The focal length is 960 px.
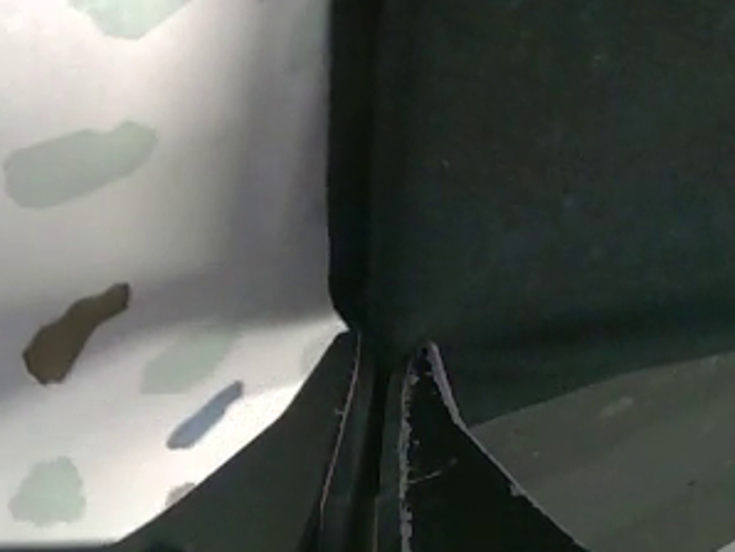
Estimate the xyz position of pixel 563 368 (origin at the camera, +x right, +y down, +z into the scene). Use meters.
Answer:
(0.041, 0.019, 0.199)

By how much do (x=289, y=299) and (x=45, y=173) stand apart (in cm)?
5.2

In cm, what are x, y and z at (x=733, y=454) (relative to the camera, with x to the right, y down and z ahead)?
(12.0, 5.8, 31.2)

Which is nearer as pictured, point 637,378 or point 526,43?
point 526,43

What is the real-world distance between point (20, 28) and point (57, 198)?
25 mm

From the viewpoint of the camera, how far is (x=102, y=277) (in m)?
0.15

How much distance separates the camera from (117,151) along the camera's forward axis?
0.449ft

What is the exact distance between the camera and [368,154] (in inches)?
6.17

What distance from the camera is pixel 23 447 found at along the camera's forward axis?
0.16 m

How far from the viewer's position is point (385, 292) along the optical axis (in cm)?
15.9

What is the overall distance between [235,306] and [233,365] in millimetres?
12

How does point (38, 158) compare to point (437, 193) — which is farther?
point (437, 193)

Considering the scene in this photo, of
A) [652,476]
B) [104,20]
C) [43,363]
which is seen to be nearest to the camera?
[104,20]

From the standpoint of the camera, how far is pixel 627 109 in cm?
17.8

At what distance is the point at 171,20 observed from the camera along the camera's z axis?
0.13m

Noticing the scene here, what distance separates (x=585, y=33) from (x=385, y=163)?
0.145ft

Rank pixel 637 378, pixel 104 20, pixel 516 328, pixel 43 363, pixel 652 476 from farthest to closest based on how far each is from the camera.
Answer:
pixel 652 476, pixel 637 378, pixel 516 328, pixel 43 363, pixel 104 20

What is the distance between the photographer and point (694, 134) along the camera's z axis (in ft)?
0.63

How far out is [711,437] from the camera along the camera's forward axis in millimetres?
296

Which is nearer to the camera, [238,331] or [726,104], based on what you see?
[238,331]

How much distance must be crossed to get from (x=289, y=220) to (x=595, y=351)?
7.7 cm

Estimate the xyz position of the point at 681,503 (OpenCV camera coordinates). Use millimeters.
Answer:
(100, 72, 306)

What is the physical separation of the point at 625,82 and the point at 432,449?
103 millimetres
